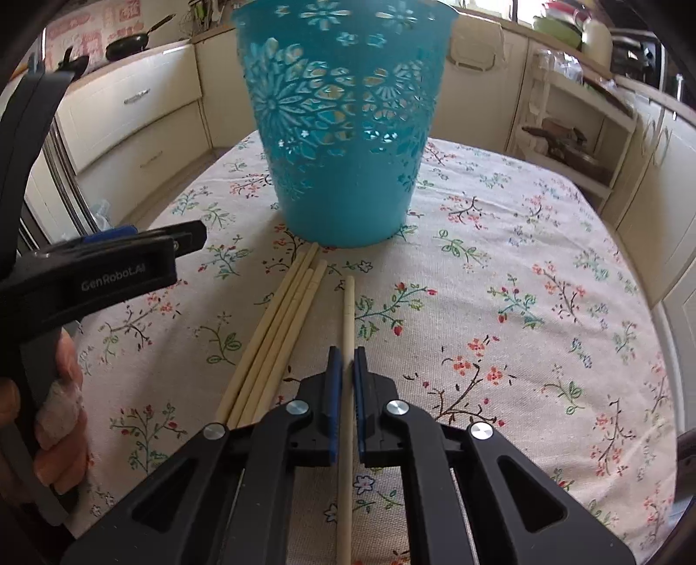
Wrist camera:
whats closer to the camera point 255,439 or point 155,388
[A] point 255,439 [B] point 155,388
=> A
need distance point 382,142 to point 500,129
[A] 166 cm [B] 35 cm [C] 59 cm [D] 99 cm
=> D
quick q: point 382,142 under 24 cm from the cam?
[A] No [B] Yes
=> B
